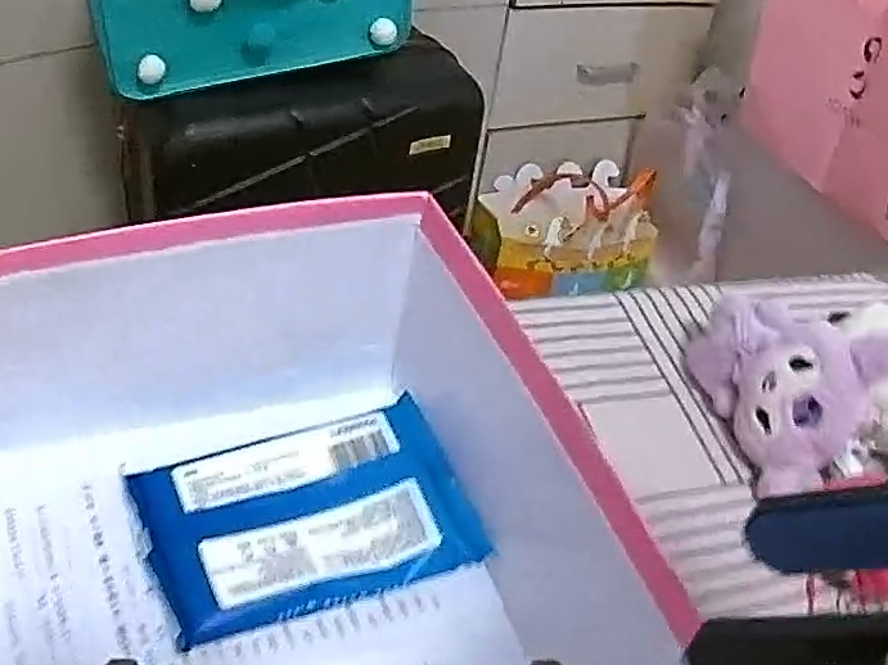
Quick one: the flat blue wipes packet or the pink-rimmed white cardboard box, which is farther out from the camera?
The flat blue wipes packet.
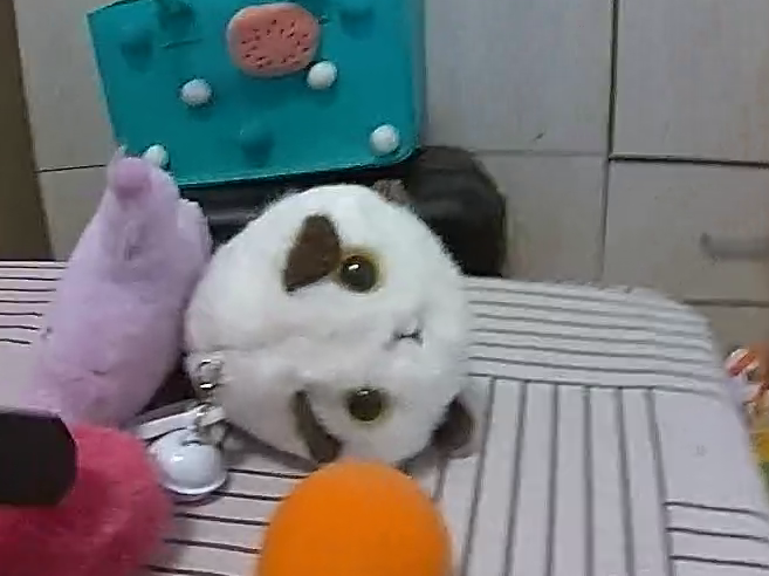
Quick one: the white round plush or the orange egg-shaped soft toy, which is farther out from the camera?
The white round plush.
